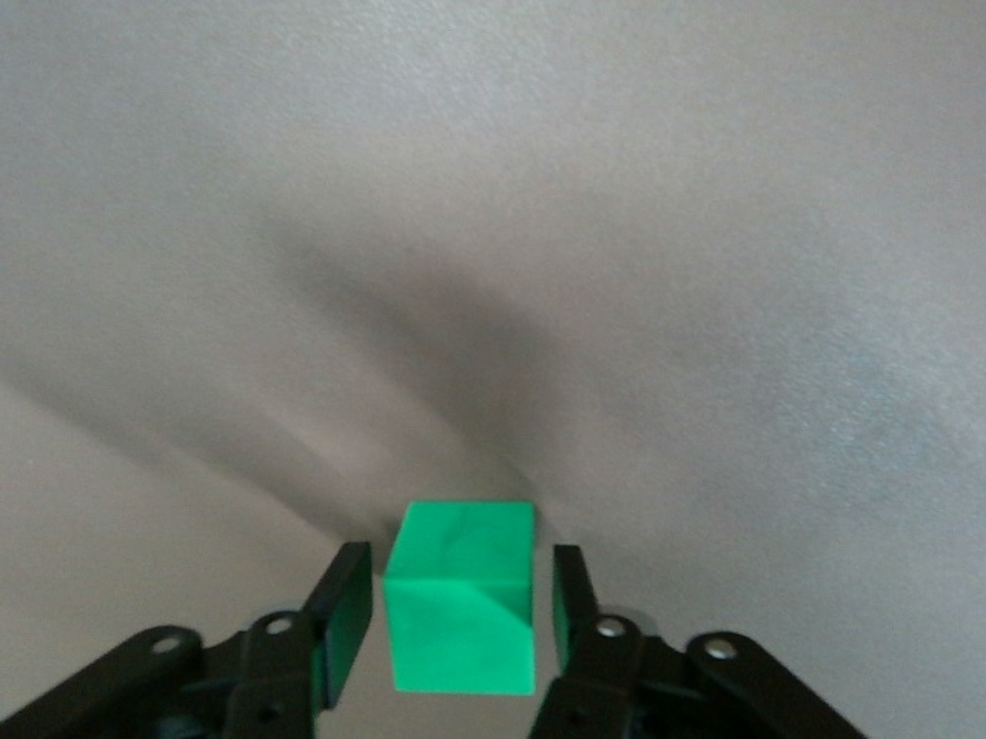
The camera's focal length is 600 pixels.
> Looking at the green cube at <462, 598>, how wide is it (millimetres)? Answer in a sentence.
It's about 33 mm across.
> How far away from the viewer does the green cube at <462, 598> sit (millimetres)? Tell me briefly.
About 133 mm.
